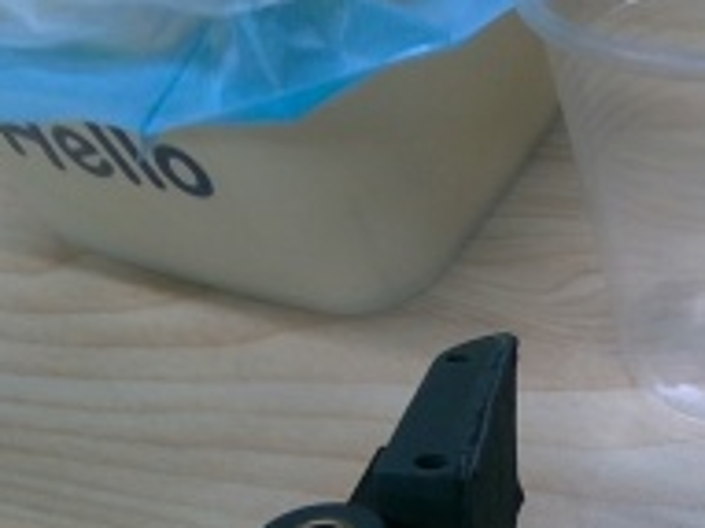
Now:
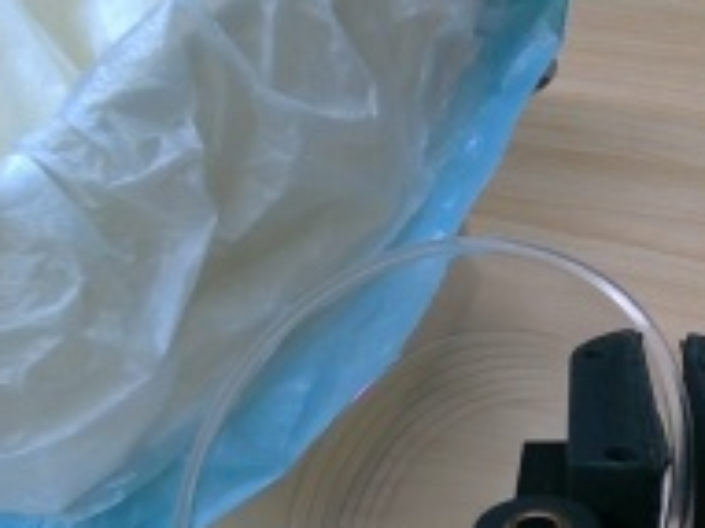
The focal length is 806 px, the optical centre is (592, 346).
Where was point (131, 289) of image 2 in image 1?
out of view
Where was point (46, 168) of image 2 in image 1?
out of view
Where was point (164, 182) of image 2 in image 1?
out of view
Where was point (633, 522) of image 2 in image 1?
on the gripper
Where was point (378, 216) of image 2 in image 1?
out of view
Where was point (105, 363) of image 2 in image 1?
out of view
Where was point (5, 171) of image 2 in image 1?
out of view
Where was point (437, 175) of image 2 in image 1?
out of view
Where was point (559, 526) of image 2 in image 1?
on the gripper
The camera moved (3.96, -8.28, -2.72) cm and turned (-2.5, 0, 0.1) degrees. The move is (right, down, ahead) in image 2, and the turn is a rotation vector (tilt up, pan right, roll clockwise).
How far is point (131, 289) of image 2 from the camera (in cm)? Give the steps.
Match in image 1: out of view, so can't triangulate
Estimated depth ≈ 13.4 cm
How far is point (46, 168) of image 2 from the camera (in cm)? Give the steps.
Match in image 1: out of view, so can't triangulate
Estimated depth ≈ 12.4 cm
